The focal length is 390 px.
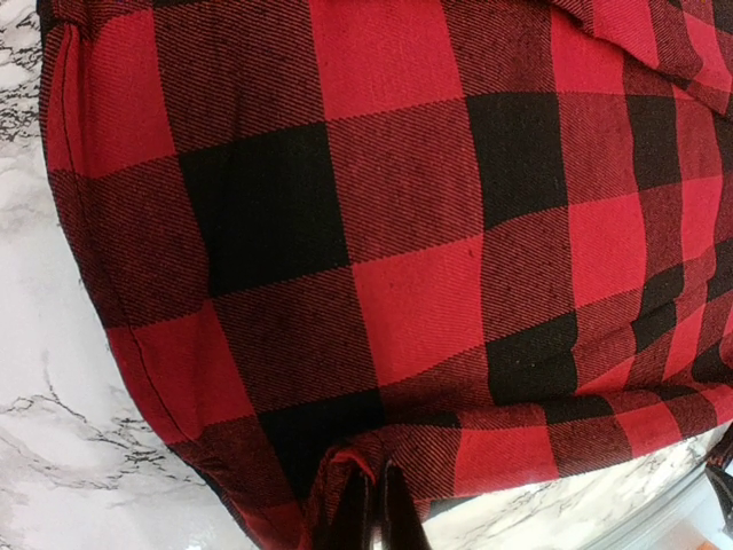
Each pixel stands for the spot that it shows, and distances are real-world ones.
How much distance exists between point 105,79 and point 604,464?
0.21 m

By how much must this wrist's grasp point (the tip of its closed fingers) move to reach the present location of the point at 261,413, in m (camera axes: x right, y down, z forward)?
(-0.035, -0.014, 0.016)

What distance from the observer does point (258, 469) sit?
0.371 feet

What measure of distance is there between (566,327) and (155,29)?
163 mm

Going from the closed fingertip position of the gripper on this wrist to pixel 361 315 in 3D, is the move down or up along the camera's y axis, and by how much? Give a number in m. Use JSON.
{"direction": "up", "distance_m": 0.044}

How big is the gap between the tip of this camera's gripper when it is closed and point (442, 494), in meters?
0.02

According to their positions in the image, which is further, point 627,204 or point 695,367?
point 695,367

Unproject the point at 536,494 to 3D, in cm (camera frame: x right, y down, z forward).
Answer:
(8.4, 11.0, 16.8)

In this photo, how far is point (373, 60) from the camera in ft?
0.30

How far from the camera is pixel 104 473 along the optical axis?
106mm

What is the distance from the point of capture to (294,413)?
0.368ft

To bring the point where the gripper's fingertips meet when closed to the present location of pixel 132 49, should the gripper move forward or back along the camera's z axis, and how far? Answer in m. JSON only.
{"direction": "back", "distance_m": 0.021}

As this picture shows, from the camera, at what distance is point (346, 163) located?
0.10 m

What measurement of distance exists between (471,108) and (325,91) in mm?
42

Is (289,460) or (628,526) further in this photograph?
(628,526)

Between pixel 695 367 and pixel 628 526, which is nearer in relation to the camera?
pixel 695 367

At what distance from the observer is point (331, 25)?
0.09m

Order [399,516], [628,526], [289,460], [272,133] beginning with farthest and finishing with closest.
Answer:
[628,526], [289,460], [272,133], [399,516]

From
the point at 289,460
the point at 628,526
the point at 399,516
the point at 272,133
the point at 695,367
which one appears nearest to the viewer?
the point at 399,516

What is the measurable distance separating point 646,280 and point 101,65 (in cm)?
20.8

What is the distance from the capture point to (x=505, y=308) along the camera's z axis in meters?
0.12

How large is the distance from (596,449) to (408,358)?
0.09 meters

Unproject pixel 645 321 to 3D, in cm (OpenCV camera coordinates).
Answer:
(12.7, 1.8, 14.9)

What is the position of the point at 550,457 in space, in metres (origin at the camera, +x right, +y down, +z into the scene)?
(0.063, 0.062, 0.118)

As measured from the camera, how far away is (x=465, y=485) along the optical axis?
0.11 m

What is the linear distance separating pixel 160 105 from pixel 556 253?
0.421 ft

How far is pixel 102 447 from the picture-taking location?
0.10 m
